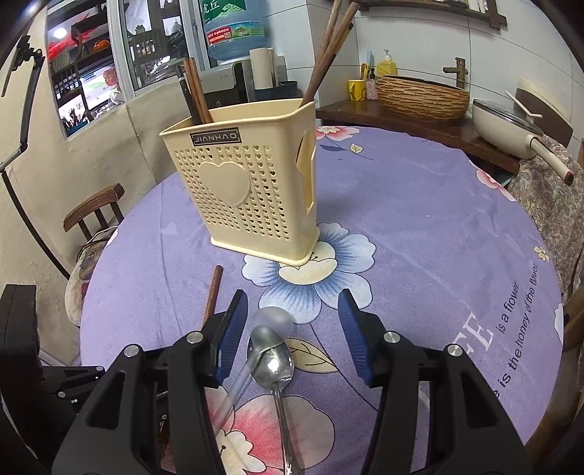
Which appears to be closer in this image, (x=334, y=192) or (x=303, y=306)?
(x=303, y=306)

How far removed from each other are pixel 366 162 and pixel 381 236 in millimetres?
201

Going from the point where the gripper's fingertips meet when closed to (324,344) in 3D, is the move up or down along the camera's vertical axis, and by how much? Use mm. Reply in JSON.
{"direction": "down", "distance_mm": 54}

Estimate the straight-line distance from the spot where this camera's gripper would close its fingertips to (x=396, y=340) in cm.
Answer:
7.0

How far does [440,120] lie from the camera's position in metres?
0.559

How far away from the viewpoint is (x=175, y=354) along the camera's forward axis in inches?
2.44

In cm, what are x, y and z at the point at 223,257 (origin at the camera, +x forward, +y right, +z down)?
(25.9, -8.1, 2.5)

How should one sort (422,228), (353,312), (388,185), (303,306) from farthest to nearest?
(388,185) → (422,228) → (303,306) → (353,312)

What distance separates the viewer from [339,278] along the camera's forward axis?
217mm

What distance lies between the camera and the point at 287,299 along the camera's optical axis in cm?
20.9

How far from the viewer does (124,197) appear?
0.788 metres

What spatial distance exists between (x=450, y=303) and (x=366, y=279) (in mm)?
92

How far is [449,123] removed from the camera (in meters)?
0.571

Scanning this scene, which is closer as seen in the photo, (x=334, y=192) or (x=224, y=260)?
(x=224, y=260)

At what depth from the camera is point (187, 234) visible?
300 mm

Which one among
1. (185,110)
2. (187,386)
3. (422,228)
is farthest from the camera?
(185,110)

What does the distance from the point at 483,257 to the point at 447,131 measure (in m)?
0.549

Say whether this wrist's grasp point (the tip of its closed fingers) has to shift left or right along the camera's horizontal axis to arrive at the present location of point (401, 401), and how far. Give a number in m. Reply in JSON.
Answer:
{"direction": "right", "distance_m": 0.029}

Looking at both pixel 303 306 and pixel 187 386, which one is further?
pixel 303 306

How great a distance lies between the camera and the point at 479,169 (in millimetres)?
333

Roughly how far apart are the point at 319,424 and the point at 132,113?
3.606ft

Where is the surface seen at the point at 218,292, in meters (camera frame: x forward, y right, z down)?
(0.223, -0.077, 0.060)

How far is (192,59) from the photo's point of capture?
0.604 ft

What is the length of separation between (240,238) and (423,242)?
21.1cm

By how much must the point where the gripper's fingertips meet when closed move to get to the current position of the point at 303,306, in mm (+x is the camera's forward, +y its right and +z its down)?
(72, 10, 28)

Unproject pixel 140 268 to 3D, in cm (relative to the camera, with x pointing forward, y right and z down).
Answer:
(26.1, -21.2, 4.5)

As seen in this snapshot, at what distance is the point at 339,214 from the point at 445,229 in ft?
0.468
